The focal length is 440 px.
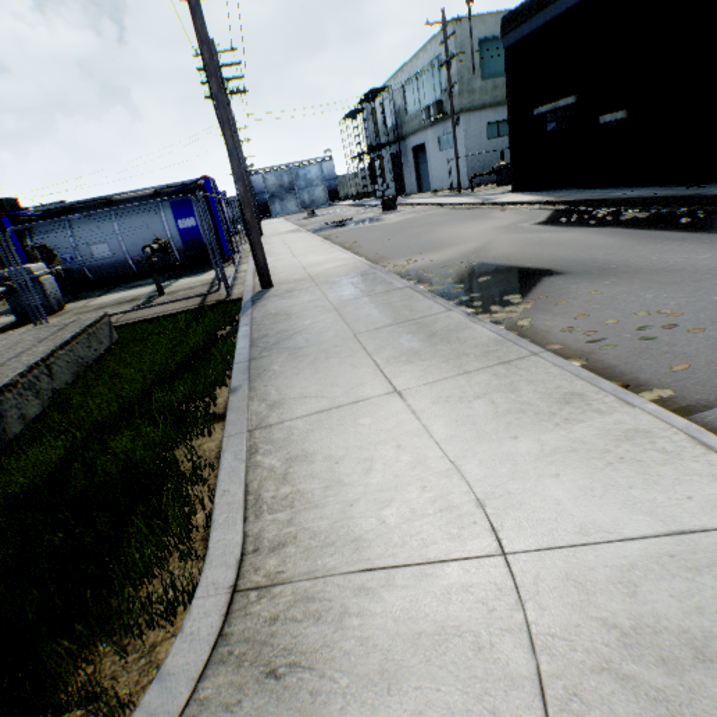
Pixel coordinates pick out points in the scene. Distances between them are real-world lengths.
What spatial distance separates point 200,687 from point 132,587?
3.24 ft

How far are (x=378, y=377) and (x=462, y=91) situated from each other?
31.1 meters

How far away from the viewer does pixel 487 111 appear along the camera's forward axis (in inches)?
1179

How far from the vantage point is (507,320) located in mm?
5667

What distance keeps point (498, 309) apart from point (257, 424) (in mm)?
3801

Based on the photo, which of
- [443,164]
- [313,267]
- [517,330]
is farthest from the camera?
[443,164]

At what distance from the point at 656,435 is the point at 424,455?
4.62ft

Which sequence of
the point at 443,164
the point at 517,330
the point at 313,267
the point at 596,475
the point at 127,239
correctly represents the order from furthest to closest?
the point at 443,164 > the point at 127,239 > the point at 313,267 > the point at 517,330 > the point at 596,475

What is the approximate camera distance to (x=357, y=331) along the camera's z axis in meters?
5.73

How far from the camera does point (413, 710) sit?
1548 millimetres

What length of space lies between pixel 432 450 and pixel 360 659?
144cm

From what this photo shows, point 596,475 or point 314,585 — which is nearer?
point 314,585

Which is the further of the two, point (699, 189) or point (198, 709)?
point (699, 189)

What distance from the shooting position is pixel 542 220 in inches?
513

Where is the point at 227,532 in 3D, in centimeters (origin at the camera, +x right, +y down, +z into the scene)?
(-77, 102, 259)

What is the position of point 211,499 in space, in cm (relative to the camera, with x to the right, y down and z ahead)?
(-102, 99, 310)

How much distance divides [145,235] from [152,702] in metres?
16.8

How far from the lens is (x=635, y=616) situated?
5.60 ft

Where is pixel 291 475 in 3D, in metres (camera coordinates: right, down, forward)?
(-0.46, 0.80, 3.01)

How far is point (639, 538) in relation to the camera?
203cm

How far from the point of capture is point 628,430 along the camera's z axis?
9.16 ft

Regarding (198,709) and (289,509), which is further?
(289,509)

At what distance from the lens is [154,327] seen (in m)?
8.65
